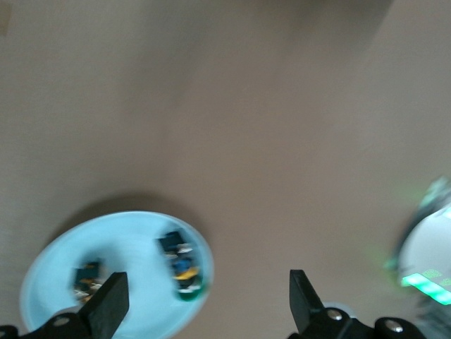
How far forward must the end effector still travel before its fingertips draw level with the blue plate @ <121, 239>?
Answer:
12.3 centimeters
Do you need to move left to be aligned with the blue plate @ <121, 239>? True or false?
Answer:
True
